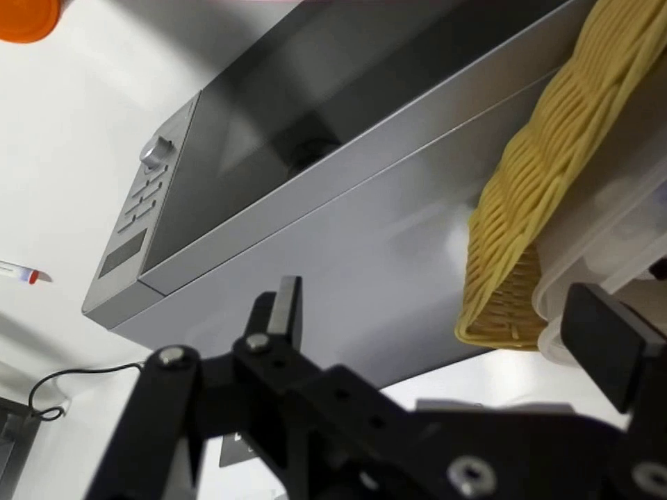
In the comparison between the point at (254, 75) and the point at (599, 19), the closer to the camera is the point at (599, 19).
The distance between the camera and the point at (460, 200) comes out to 26.1 centimeters.
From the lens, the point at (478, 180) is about 25.0 centimeters away.
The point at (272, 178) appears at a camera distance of 26.7 centimeters.
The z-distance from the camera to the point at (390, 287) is 31.9 centimeters.
